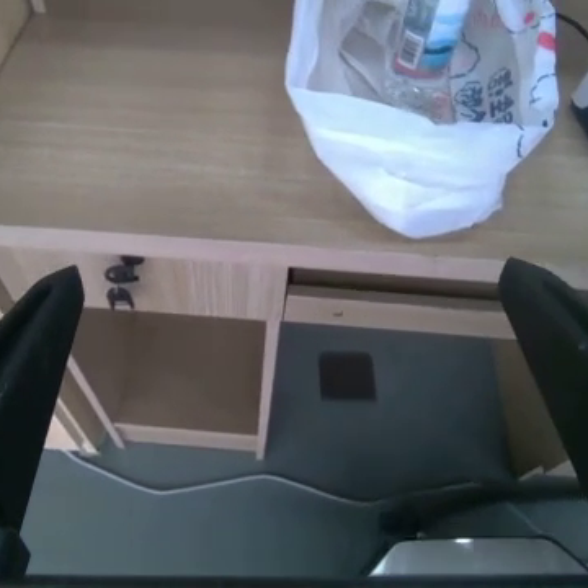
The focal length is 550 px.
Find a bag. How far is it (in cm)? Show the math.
Location: (418, 131)
Endpoints: (302, 119), (552, 119)
Apparent span = 552 - 302 = 250 px
Physical span ~ 19.6 cm
Depth = focal length * physical span / apparent span = 550 * 19.6 / 250 = 43.1 cm
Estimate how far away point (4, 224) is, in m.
0.446
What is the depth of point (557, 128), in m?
0.522
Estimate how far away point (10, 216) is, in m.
0.451
